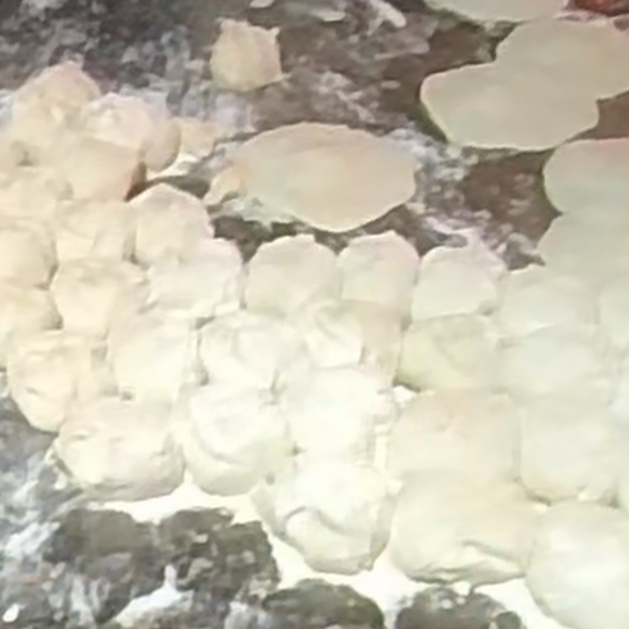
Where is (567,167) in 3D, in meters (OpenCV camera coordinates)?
(0.149, -0.087, 0.723)

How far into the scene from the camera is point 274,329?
0.577 m

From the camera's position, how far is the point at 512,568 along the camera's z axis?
50.1 cm

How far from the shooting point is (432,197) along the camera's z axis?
0.701 metres

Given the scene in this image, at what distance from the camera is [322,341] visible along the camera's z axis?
57.3 centimetres

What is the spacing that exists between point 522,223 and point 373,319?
150mm

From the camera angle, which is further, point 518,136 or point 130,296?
point 518,136

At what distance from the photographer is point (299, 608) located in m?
0.503

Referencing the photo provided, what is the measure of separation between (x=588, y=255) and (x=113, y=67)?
0.347m

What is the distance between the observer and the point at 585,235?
67.2 centimetres

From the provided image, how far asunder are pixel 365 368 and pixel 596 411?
0.103 meters

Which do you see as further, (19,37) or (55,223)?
(19,37)

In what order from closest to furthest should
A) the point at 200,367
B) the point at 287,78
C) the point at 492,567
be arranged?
the point at 492,567, the point at 200,367, the point at 287,78

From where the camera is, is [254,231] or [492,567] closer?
[492,567]

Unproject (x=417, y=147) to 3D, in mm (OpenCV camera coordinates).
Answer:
(63, -102, 738)

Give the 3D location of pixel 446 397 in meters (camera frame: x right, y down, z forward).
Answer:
(0.059, 0.037, 0.559)

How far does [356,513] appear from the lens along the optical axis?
49.9 centimetres

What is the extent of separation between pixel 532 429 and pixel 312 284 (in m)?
0.128

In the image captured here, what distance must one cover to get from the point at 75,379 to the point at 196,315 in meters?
0.069

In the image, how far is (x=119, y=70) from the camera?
806mm

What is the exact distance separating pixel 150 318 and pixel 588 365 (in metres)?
0.207

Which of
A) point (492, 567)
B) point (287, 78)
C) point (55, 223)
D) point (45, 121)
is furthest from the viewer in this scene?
point (287, 78)

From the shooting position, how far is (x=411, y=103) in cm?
77.5
